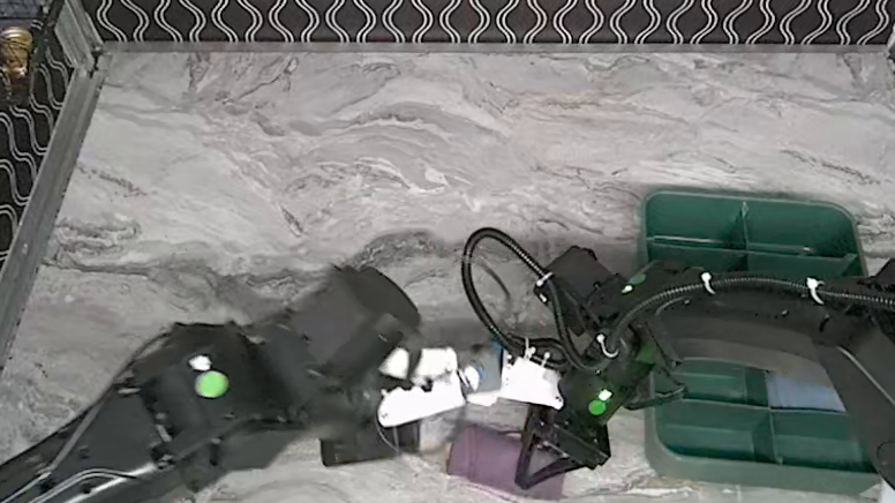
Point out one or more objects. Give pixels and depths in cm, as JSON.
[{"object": "brass padlock", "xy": [14, 38], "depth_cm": 83.5}]
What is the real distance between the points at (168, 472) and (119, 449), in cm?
3.0
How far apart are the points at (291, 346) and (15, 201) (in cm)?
72.7
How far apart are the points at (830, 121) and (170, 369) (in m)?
0.951
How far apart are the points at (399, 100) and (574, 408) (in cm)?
51.9
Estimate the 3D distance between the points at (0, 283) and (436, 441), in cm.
57.7
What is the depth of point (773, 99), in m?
1.177
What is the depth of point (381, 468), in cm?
86.4
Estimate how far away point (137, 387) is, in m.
0.486
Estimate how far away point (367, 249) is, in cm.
102.3
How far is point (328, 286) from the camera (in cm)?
53.3
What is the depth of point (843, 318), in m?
0.530
